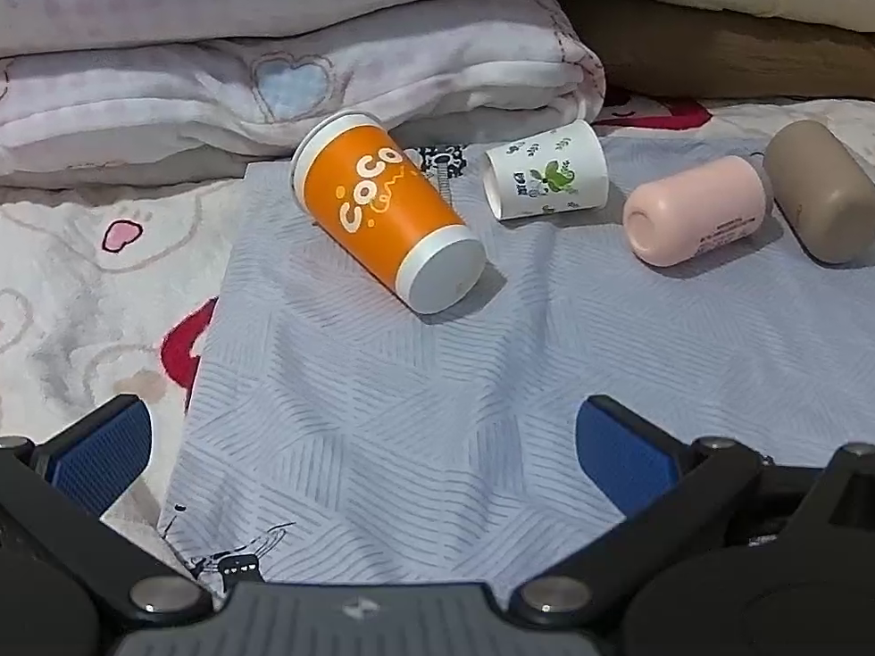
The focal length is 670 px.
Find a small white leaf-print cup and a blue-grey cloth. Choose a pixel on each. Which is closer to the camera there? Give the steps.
Small white leaf-print cup: pixel (545, 182), depth ≈ 45.1 cm
Blue-grey cloth: pixel (572, 374), depth ≈ 36.7 cm
Compare the depths: 36.7 < 45.1
Closer to the camera: blue-grey cloth
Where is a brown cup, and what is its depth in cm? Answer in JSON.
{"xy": [822, 204], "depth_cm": 39.4}
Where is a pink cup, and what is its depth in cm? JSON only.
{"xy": [695, 222], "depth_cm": 40.2}
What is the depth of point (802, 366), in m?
0.35
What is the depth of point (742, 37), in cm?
61.8
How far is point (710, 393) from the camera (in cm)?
34.4
